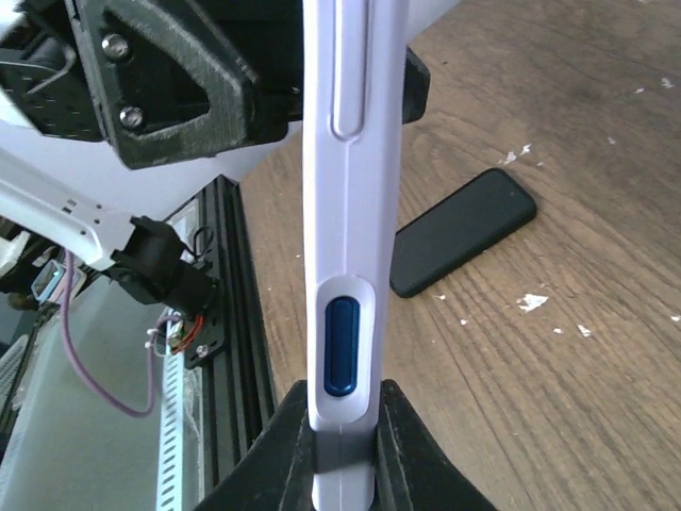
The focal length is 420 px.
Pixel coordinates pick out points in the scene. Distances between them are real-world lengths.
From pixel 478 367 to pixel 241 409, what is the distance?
0.837 feet

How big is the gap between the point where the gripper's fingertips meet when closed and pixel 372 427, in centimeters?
2.5

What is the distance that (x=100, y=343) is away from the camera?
27.74 inches

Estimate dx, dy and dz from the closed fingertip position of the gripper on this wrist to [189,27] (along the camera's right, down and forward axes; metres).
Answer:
(-0.040, -0.094, 0.013)

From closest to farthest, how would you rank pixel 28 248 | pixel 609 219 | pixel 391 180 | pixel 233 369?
pixel 391 180 → pixel 609 219 → pixel 233 369 → pixel 28 248

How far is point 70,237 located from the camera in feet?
1.424

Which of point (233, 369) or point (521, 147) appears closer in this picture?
point (521, 147)

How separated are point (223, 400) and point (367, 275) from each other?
451 mm

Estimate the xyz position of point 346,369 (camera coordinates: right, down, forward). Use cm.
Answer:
(0.1, 1.9, 6.7)

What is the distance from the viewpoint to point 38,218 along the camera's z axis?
414mm

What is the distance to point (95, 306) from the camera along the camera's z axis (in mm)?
798

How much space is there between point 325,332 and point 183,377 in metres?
0.517

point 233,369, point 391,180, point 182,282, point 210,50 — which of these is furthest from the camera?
point 182,282

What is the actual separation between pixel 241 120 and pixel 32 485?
2.371 feet

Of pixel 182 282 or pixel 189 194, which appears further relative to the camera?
pixel 189 194

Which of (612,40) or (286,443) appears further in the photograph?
(612,40)

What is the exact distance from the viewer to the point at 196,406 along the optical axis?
1.573 feet

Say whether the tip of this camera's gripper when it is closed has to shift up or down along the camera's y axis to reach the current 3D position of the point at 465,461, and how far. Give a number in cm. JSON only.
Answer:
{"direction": "down", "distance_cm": 11.3}

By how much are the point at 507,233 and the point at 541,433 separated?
0.169 m

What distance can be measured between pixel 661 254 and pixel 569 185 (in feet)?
0.320

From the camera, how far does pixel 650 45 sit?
1.307 feet

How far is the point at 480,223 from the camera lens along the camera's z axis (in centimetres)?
38.5

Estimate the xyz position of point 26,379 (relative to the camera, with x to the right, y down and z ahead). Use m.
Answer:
(-0.607, 0.241, 0.797)

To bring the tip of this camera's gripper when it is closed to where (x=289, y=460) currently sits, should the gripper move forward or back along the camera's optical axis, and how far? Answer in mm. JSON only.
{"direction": "back", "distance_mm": 34}

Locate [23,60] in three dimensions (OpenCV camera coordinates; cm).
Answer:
(-11.7, -7.2, 15.3)

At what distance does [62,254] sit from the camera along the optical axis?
1131mm

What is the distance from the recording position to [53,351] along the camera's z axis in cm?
79.7
